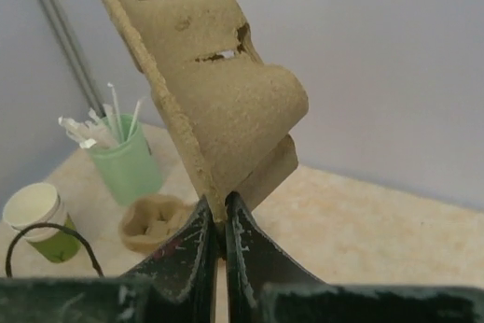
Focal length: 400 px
Does the lid at 32,204 measure less than 20 centimetres from side to side? Yes or no? yes
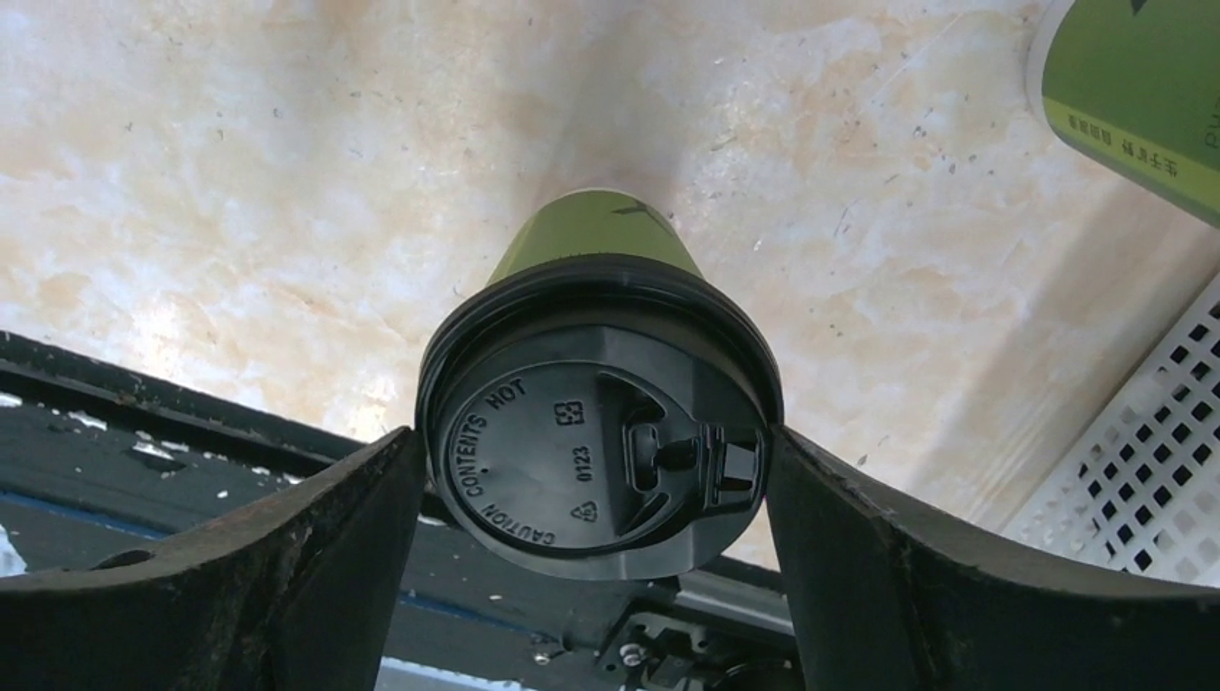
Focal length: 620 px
Does the black lid measure less than 4.5 centimetres from side to side? Yes or no? no
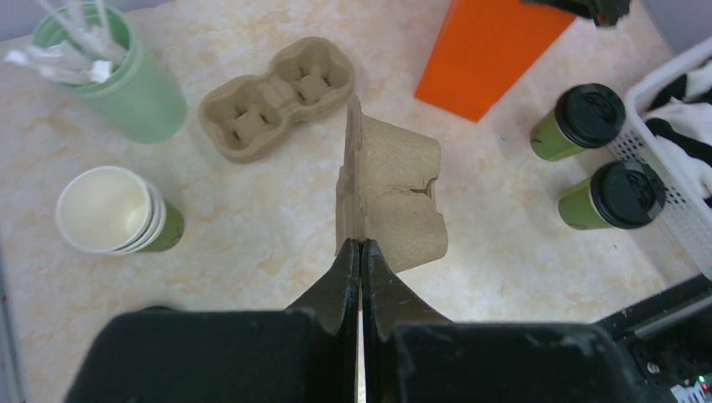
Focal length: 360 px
Does the cup at 582,125 measure less than 10 centimetres from side to side? Yes or no? yes
